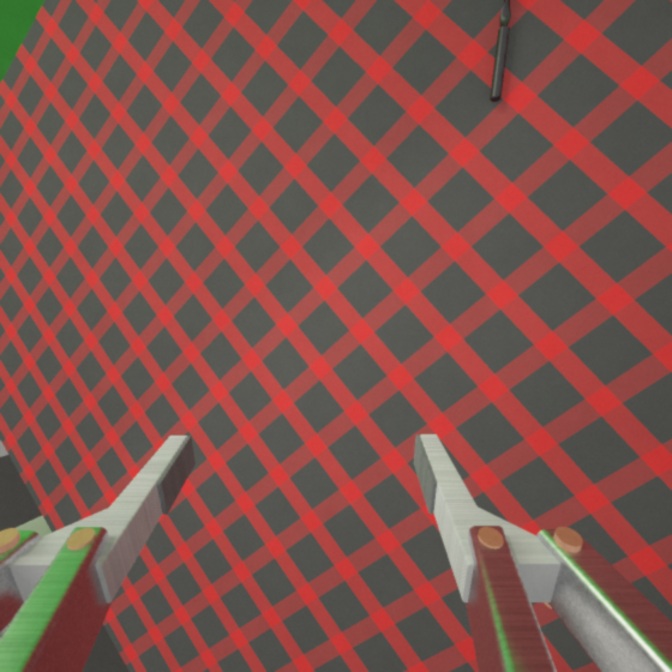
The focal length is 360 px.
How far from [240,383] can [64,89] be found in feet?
0.850

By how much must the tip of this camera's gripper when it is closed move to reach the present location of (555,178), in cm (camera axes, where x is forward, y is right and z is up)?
(5.8, 11.1, 10.7)

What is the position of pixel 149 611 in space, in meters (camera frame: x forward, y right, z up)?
(0.263, -0.136, -0.201)

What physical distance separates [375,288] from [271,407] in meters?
0.096

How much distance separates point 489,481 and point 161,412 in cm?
21.1

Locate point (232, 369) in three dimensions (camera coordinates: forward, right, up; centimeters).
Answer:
(23.0, -6.6, -2.1)

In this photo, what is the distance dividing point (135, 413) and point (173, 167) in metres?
0.172

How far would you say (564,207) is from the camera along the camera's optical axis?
0.166 meters

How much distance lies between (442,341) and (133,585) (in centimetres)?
28.5

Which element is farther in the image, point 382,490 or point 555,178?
point 382,490

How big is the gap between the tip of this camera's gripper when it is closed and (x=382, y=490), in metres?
0.111

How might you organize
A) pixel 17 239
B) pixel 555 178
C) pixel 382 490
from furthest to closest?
1. pixel 17 239
2. pixel 382 490
3. pixel 555 178

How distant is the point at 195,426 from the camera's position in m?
0.242

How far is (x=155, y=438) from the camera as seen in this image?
25.4 cm

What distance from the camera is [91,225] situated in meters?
0.265

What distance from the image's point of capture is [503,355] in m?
0.177

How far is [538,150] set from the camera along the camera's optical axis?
6.64 inches

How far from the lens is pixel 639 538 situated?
0.162 meters

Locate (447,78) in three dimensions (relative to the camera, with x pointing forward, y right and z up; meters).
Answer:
(0.180, 0.056, 0.129)

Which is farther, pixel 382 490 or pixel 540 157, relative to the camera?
pixel 382 490

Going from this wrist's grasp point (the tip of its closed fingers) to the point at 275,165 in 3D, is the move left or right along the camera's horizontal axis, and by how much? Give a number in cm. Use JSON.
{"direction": "left", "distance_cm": 2.6}

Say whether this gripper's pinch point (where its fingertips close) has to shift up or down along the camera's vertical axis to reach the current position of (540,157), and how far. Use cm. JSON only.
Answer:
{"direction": "up", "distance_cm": 11.7}

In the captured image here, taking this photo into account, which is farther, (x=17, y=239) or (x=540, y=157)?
(x=17, y=239)

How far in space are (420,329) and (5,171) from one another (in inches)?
14.01

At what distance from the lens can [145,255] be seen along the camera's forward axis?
0.249 m

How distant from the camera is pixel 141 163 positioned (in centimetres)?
24.7

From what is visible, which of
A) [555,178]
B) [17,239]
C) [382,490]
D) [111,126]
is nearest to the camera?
[555,178]
